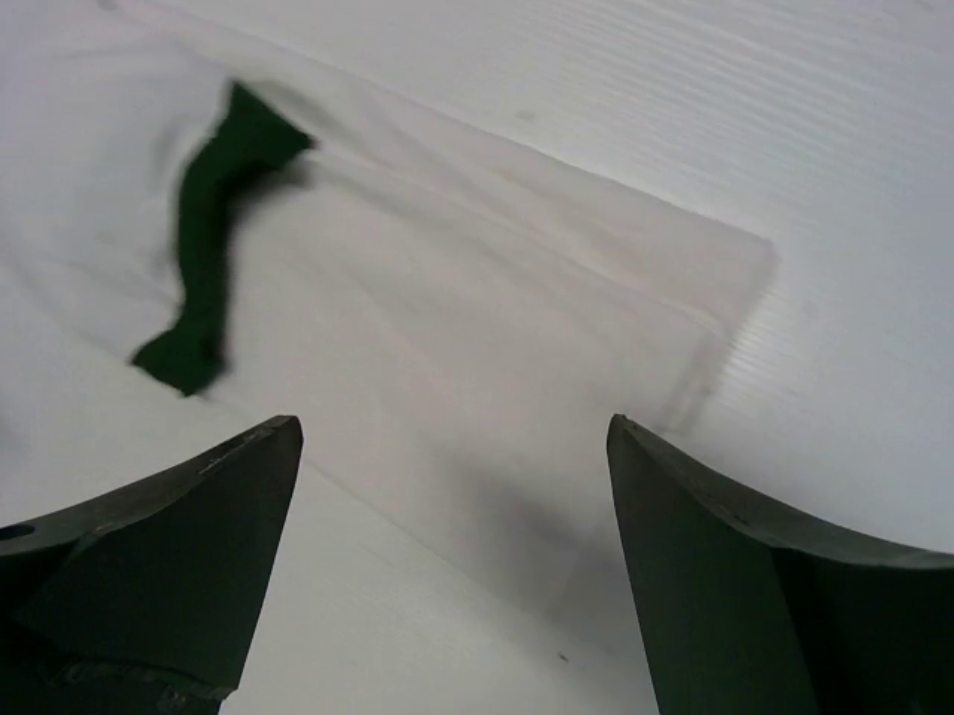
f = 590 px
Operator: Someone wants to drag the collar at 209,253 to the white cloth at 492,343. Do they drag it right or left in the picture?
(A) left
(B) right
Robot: B
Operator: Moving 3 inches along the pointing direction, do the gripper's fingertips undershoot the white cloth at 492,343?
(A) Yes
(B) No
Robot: A
